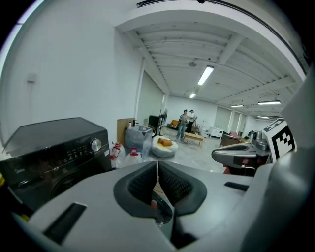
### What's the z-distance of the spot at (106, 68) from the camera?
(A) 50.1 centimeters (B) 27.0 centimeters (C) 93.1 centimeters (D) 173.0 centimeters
(C) 93.1 centimeters

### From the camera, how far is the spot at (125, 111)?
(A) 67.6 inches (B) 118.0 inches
(A) 67.6 inches

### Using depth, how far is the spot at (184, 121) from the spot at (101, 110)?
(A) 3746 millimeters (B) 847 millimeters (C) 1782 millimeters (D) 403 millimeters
(A) 3746 millimeters

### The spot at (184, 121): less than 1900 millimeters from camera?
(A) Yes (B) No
(B) No

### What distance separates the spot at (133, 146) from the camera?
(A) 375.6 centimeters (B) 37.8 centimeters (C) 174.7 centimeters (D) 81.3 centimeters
(C) 174.7 centimeters

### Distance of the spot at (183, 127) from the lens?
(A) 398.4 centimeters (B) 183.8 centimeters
(A) 398.4 centimeters

